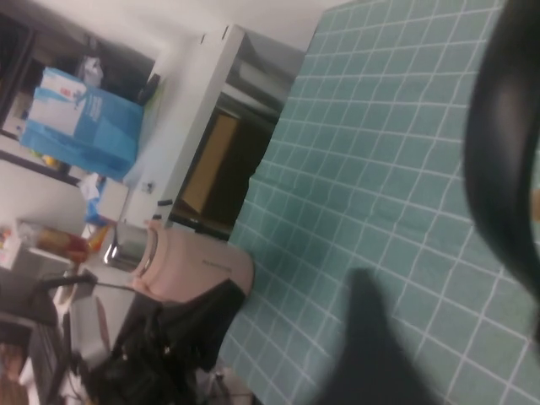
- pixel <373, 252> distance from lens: 62.5 centimetres
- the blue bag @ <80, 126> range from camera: 152.5 centimetres
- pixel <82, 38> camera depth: 219.5 centimetres
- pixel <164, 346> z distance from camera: 44.9 centimetres
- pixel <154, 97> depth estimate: 170.6 centimetres
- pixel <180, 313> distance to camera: 46.7 centimetres
